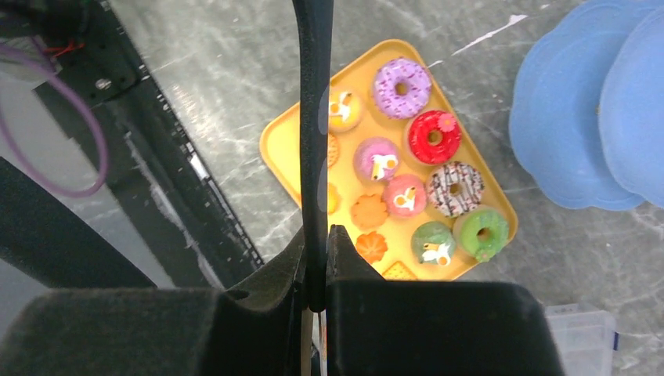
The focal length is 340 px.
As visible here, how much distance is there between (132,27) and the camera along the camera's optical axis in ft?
1.272

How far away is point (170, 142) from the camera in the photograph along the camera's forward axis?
1.359 ft

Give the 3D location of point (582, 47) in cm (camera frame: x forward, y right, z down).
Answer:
(41.3, 30.0, -17.1)

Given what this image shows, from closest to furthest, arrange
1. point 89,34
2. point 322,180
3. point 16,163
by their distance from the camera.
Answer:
1. point 322,180
2. point 89,34
3. point 16,163

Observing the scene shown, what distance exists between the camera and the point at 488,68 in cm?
41.7

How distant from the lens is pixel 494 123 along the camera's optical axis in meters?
0.431

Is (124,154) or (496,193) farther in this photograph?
(496,193)

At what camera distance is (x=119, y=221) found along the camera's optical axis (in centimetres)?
42.7

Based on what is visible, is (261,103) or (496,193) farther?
(496,193)

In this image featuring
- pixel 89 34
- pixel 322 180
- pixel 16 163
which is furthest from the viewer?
pixel 16 163

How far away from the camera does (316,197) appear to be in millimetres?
85

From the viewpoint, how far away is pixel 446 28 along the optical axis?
405 mm

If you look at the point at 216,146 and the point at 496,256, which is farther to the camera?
the point at 496,256

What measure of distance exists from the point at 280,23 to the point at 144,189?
26.2 cm

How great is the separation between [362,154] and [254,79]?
6.20 inches

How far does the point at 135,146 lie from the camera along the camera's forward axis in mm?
412

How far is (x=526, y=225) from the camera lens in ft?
1.516

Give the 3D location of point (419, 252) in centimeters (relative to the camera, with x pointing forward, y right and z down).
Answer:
(43.4, 10.4, 8.5)

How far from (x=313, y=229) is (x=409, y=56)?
1.208 feet

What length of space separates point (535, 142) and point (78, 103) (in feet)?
1.841

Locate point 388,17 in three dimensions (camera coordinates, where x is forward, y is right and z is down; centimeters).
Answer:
(39.9, 6.0, -19.9)

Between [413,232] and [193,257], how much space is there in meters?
0.291
